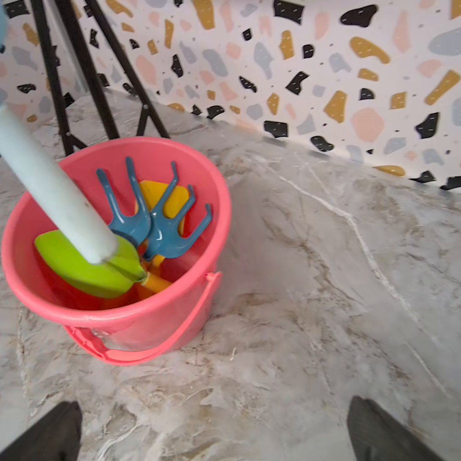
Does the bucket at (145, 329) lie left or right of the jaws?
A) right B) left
B) left
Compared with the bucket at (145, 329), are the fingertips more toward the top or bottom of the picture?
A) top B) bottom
B) bottom
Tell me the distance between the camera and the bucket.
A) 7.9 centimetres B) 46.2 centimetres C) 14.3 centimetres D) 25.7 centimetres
D) 25.7 centimetres
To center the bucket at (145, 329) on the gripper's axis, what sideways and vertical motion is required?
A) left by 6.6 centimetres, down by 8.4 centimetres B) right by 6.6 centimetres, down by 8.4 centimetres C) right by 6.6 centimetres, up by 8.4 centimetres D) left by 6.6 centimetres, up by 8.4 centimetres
A) left by 6.6 centimetres, down by 8.4 centimetres
